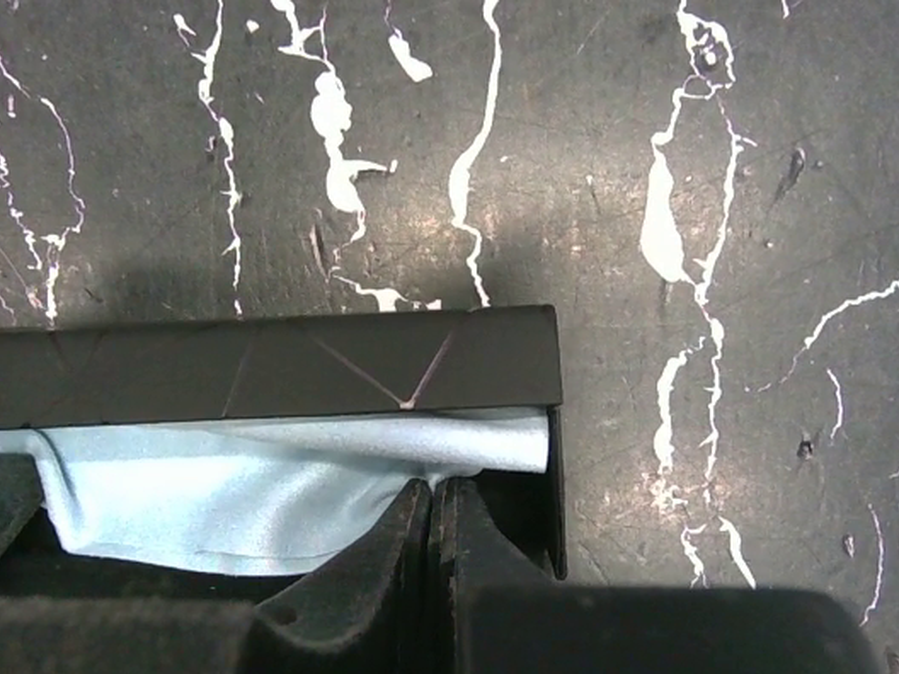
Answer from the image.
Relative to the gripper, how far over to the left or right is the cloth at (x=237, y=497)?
left by 4.4 cm
